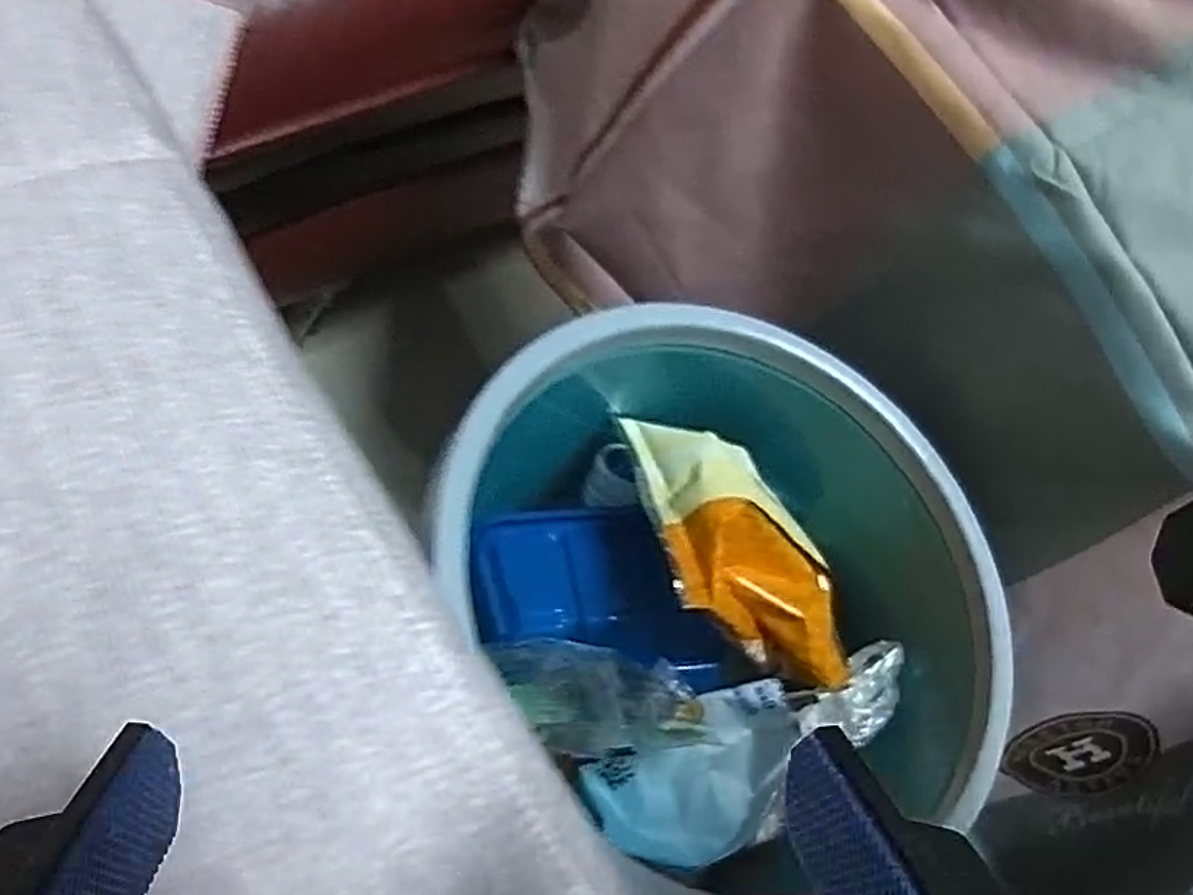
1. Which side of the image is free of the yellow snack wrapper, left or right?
left
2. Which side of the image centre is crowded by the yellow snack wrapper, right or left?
right
